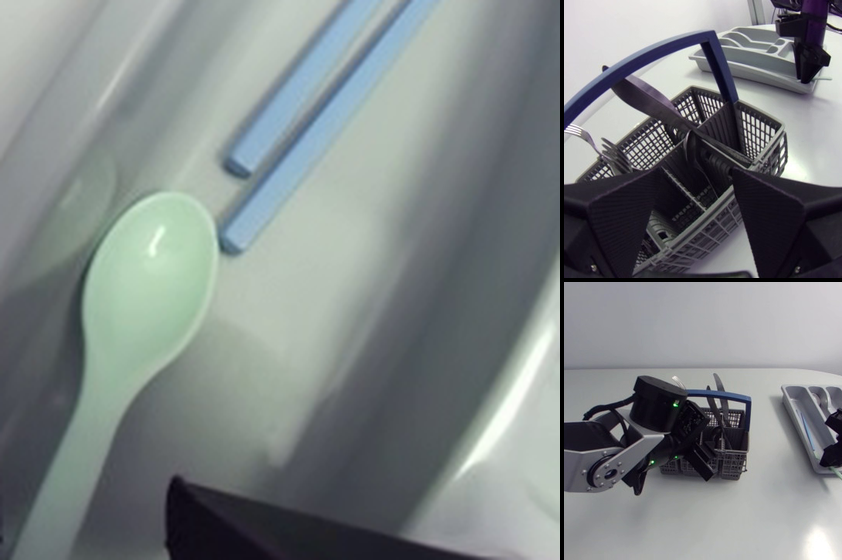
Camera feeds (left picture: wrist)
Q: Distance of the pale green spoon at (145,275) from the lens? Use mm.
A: 110 millimetres
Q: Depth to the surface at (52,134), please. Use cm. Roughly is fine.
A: 9 centimetres
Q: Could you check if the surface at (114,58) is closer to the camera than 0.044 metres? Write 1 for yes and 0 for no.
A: 0
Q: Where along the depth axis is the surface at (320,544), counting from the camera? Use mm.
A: 65 millimetres
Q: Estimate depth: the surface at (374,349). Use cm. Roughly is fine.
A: 14 centimetres
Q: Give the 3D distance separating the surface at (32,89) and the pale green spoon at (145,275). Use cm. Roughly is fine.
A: 5 centimetres
